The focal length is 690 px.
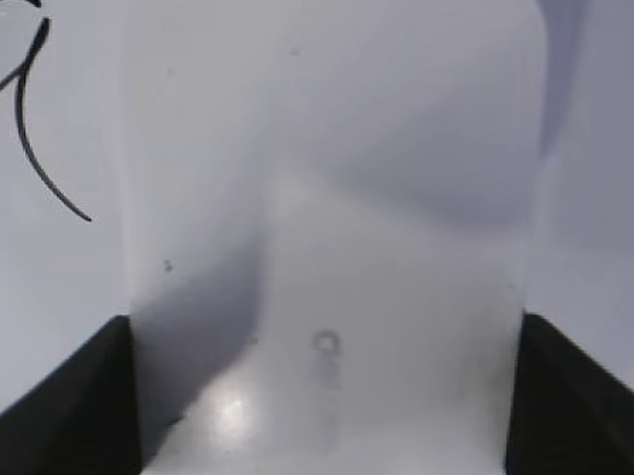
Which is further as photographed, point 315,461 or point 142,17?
point 315,461

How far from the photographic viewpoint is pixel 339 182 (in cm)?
10.8

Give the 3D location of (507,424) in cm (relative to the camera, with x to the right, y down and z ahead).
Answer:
(3.0, 3.0, 11.3)

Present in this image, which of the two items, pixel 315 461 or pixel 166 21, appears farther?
pixel 315 461

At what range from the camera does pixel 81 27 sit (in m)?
0.202

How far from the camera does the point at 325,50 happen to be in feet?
0.341

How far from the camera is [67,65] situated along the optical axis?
0.206m

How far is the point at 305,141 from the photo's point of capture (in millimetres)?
106

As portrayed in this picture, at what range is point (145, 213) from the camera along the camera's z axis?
109 mm

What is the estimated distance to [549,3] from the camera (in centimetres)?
18.8

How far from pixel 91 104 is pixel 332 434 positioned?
13.4 cm

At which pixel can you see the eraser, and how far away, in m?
(326, 180), 0.108 m

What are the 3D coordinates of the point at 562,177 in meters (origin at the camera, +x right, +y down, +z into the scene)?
(0.073, -0.018, 0.206)

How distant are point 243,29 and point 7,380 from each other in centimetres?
19.1

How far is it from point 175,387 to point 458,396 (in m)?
0.048

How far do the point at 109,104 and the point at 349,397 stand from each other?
0.131 meters

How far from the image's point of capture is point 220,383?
11.8cm
